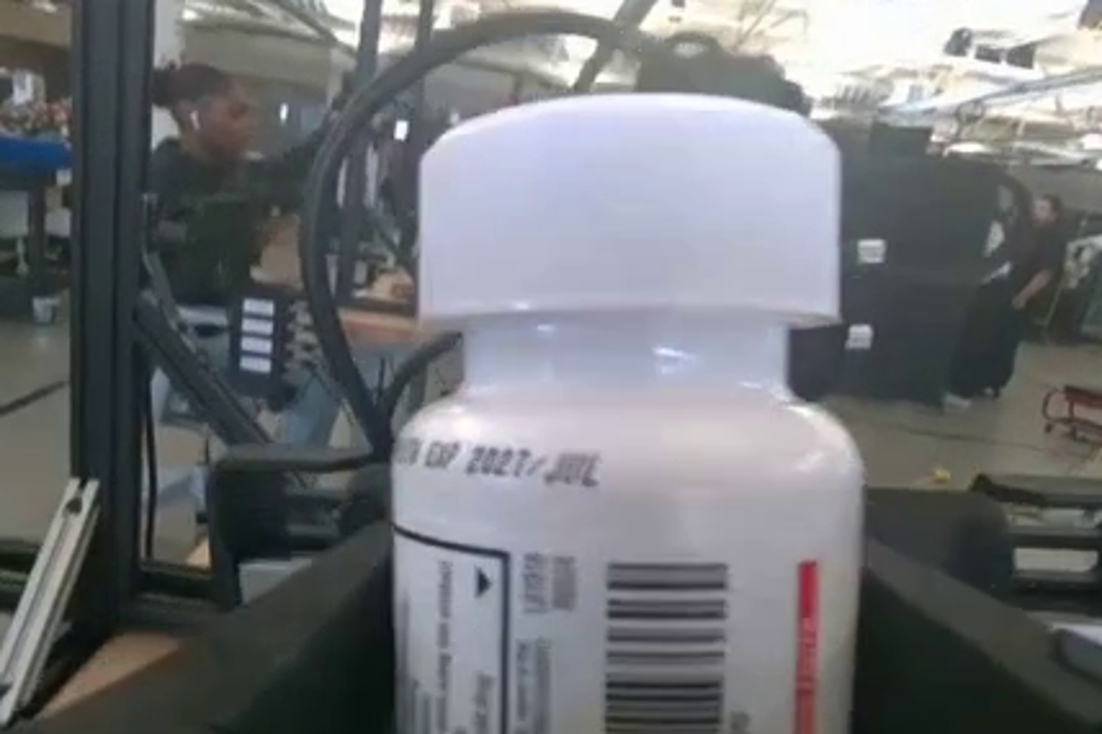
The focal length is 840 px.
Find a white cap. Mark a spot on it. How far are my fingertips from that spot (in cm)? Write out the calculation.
Where the fingertips would meet: pixel (616, 575), depth ≈ 10.9 cm
White cap: pixel (608, 202), depth ≈ 7.7 cm
Forward = object depth - fingertip depth = 7.7 - 10.9 = -3.2 cm
Right of the fingertips ≈ -0.4 cm
Down from the fingertips ≈ -4.0 cm
Distance = √(forward² + right² + down²) = √((-3.2)² + (-0.4)² + (-4.0)²) = 5.1 cm
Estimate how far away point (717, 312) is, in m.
0.078
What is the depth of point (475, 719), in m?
0.078
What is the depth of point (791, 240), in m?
0.079
